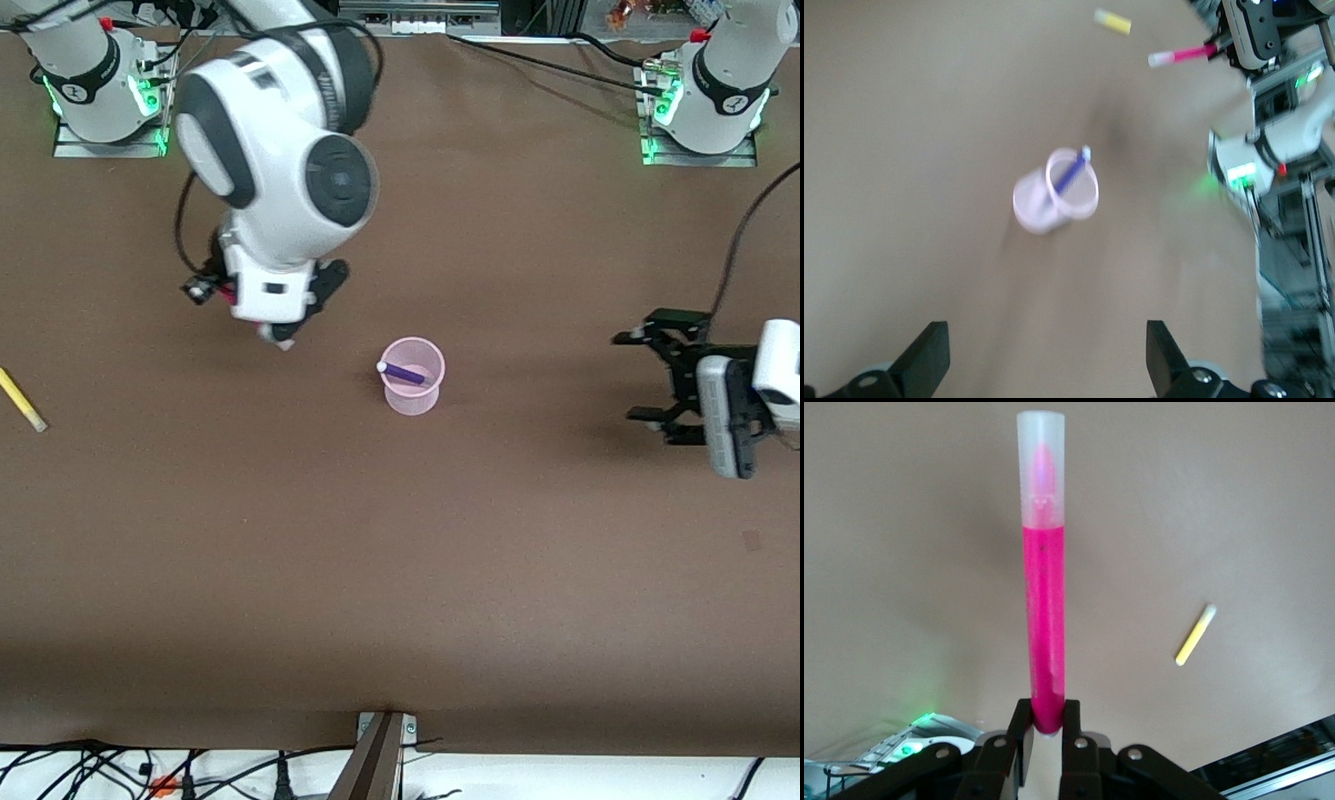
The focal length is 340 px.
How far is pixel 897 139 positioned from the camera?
428 millimetres

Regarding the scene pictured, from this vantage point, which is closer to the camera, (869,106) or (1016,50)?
(869,106)

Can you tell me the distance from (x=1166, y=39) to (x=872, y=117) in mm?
945

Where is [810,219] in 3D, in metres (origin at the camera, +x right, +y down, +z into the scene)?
(-0.269, 0.021, 0.345)

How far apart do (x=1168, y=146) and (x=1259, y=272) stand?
464mm

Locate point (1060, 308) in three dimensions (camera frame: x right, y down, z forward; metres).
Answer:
(-0.013, 0.163, 0.497)

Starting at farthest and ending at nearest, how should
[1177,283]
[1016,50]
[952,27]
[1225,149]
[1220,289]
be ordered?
[1225,149] → [1220,289] → [1177,283] → [1016,50] → [952,27]

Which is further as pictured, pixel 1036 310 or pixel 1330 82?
pixel 1330 82

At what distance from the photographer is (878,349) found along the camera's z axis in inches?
13.55

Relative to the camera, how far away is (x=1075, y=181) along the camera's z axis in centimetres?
48.6

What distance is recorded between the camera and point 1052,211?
465 millimetres

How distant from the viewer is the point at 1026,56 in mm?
629

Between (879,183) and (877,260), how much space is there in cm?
9.2

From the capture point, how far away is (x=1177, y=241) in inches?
29.10

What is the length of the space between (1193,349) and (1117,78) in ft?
2.033

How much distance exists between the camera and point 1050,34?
2.283ft

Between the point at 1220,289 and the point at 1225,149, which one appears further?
the point at 1225,149

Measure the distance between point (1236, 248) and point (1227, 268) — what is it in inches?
3.67

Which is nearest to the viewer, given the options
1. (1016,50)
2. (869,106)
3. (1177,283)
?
(869,106)

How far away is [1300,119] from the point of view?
78.1cm

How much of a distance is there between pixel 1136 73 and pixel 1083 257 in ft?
1.803

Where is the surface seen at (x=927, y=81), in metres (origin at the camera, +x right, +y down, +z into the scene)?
(-0.204, -0.170, 0.482)

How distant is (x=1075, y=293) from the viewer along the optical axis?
524 mm
